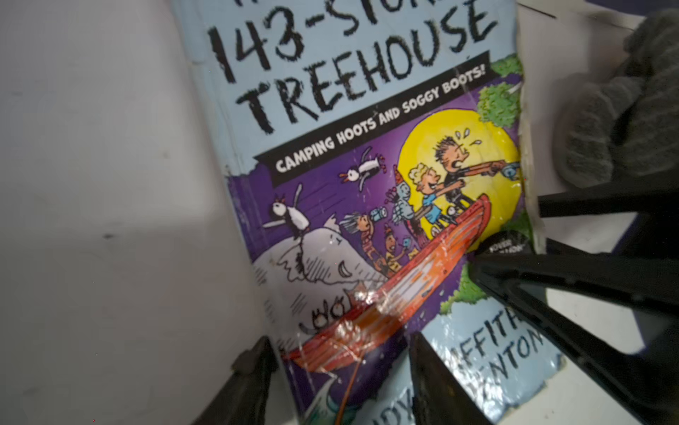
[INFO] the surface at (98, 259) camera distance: 8.0 cm.
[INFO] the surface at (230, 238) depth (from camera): 9.4 cm.
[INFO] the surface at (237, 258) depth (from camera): 9.6 cm.
